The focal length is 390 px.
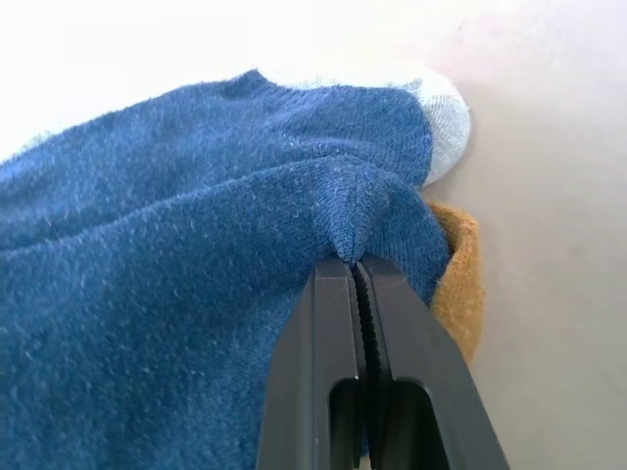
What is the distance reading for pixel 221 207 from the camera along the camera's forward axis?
9.9 cm

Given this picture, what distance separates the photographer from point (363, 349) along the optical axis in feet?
0.229

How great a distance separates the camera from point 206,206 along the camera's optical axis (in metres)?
0.098

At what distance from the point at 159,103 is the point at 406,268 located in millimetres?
111

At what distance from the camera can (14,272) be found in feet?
0.309

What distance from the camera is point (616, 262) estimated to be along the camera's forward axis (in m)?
0.127

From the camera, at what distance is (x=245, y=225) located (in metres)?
0.098

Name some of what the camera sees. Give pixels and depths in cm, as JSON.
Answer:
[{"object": "mustard sock", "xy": [456, 284], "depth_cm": 9.5}, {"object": "blue sock", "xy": [196, 245], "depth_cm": 9.4}]

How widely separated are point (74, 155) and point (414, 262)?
11.4 cm

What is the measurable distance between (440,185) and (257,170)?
2.89 inches

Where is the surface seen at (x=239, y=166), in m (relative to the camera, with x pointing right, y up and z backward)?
(-0.023, 0.022, -0.119)

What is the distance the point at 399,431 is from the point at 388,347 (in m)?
0.013

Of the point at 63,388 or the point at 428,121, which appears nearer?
the point at 63,388

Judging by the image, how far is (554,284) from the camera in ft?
0.411

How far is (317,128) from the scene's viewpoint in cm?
13.4

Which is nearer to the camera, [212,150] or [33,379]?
[33,379]

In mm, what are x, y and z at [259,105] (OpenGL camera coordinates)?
(-21, 52, -152)

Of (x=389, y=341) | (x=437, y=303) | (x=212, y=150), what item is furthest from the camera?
(x=212, y=150)
